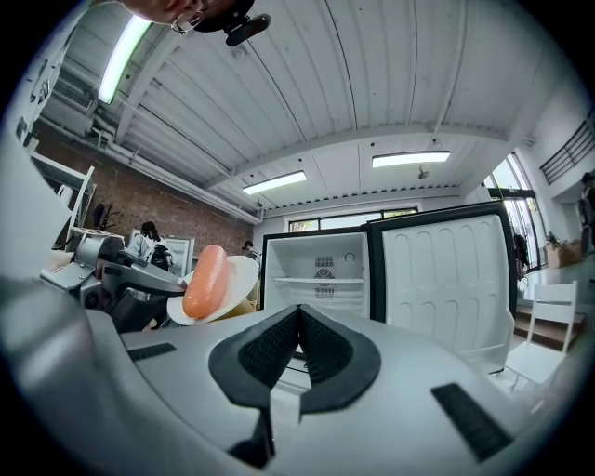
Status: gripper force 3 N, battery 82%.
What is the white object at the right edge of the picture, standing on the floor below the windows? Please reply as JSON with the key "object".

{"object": "chair"}

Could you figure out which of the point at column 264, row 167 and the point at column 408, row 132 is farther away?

the point at column 264, row 167

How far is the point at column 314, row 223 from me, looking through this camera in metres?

That's 3.84 metres.

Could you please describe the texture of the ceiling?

The ceiling is white with long parallel ridges running across it.

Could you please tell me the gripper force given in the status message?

3 N

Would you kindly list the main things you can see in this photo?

I can see an open fridge, a sausage-shaped orange-pink item on a white plate, a white chair, ceiling lights, a robot arm, a black gripper and some people.

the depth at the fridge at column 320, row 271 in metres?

It's roughly 0.64 metres from the lens.

